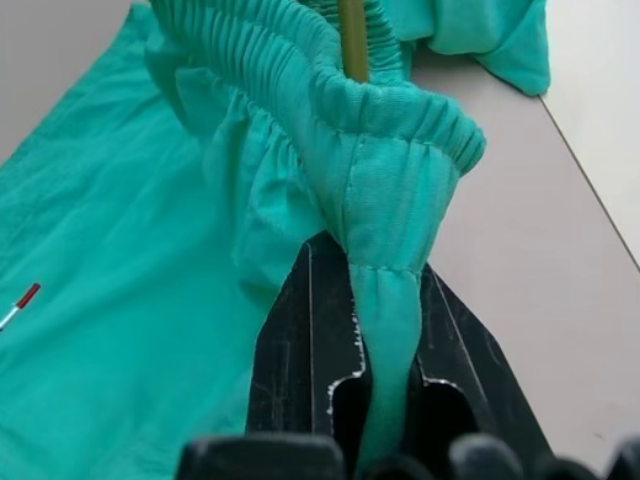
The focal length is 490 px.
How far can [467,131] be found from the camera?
0.219 ft

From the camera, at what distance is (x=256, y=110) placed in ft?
0.406

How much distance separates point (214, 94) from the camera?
13.4 cm

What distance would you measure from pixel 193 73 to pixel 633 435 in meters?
0.261

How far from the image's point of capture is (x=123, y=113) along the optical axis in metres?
0.257

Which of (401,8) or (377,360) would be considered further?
(401,8)

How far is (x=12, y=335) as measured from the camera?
0.711 ft

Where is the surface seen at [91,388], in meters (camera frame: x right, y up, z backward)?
(-0.099, -0.064, -0.212)

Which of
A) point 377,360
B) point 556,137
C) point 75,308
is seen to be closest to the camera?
point 377,360

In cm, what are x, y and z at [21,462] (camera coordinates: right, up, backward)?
(-12.4, -9.2, -20.3)

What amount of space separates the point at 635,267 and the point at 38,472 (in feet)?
1.028

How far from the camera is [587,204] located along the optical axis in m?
0.282

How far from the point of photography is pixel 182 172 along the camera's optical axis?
24.5 centimetres

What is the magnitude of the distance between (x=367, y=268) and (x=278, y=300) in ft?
0.043

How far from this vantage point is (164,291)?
228 millimetres

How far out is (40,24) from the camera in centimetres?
27.2

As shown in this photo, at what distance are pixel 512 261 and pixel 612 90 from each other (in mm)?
151

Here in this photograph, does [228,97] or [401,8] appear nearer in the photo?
[228,97]

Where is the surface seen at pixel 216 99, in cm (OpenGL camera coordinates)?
(-2.9, 4.0, -13.5)

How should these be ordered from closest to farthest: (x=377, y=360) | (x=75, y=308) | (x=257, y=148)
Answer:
(x=377, y=360) → (x=257, y=148) → (x=75, y=308)

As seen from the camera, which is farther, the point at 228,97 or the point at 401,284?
the point at 228,97

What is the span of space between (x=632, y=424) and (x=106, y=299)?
10.33 inches
